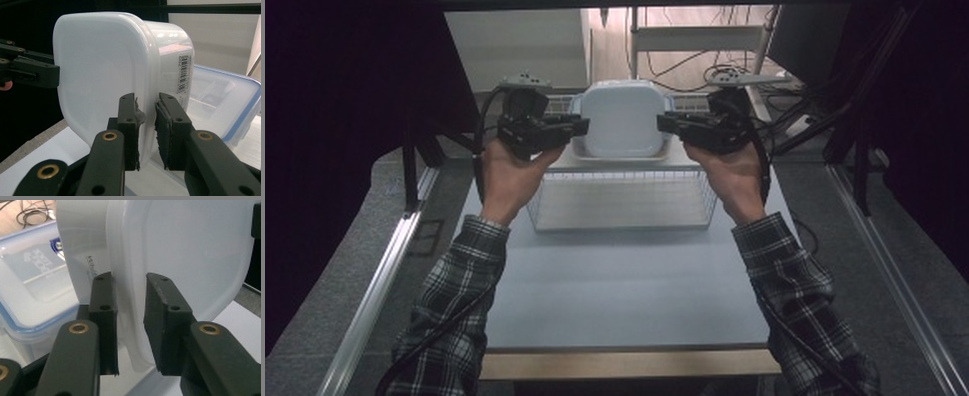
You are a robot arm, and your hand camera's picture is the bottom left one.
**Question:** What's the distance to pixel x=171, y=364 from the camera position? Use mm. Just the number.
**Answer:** 90

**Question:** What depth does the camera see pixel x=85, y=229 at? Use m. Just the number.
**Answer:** 0.133

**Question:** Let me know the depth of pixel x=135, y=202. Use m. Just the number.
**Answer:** 0.106

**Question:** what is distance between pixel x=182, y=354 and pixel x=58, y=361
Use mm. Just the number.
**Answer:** 44

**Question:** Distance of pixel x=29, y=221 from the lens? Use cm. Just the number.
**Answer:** 188.1

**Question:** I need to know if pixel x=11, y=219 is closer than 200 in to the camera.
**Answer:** yes

